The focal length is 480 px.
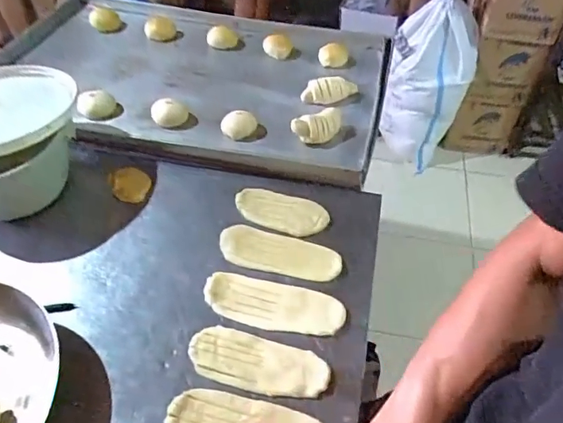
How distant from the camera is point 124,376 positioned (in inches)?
21.13

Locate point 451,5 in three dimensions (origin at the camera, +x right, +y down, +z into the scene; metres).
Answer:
(0.626, -0.761, 1.771)

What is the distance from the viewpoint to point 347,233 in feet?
2.169

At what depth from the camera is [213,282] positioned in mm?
608

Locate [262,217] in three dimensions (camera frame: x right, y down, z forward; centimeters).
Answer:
(-2.7, 0.8, 67.2)

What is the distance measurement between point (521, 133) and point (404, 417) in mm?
1954

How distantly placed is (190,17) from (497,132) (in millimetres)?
1498

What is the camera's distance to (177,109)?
80.1cm

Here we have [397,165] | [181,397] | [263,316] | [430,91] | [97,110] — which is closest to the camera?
[181,397]

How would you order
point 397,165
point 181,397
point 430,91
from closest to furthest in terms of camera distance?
point 181,397 < point 430,91 < point 397,165

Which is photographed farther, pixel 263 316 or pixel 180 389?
pixel 263 316

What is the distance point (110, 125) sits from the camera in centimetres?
79.0

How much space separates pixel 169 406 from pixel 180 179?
353 millimetres

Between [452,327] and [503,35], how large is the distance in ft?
5.388

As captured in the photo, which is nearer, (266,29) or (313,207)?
(313,207)

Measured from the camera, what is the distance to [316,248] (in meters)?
0.638

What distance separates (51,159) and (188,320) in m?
0.289

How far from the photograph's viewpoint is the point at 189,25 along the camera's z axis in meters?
1.007

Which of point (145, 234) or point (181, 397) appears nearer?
point (181, 397)

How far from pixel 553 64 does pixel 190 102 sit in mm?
1517

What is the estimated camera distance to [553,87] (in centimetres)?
187.5

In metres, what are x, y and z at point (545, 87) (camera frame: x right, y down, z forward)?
(1.029, -0.484, 1.868)

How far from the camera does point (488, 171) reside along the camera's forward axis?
2.013m
